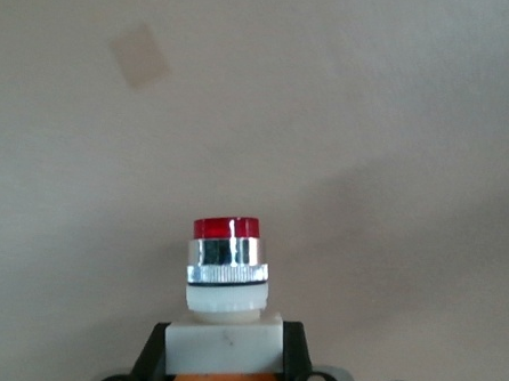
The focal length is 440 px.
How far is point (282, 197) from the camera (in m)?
0.228
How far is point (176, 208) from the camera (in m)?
0.232
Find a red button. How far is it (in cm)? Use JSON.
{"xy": [211, 227], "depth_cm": 14.8}
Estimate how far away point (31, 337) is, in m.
0.244
